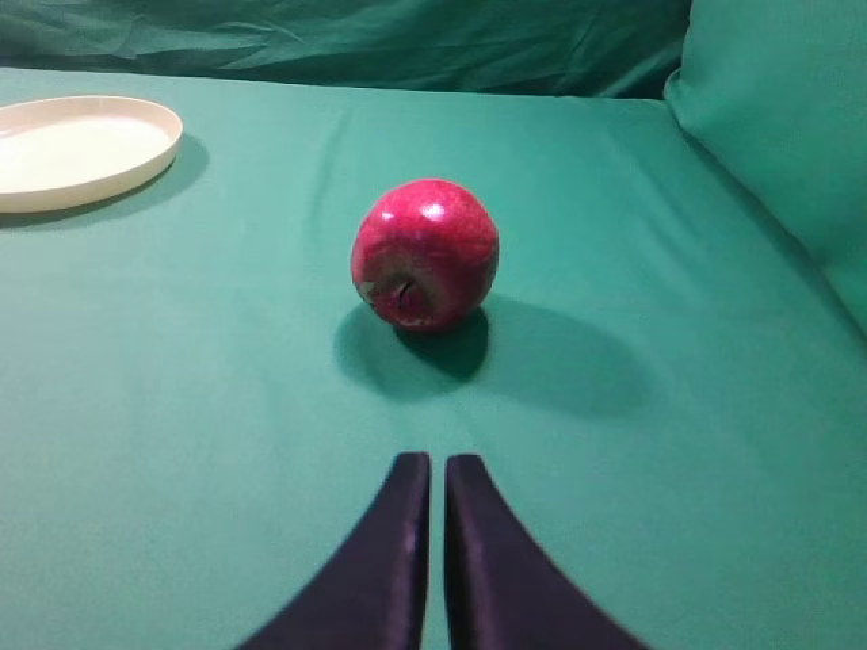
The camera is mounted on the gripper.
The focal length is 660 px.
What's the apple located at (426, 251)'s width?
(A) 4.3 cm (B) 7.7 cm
B
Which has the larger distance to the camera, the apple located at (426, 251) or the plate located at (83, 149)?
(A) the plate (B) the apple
A
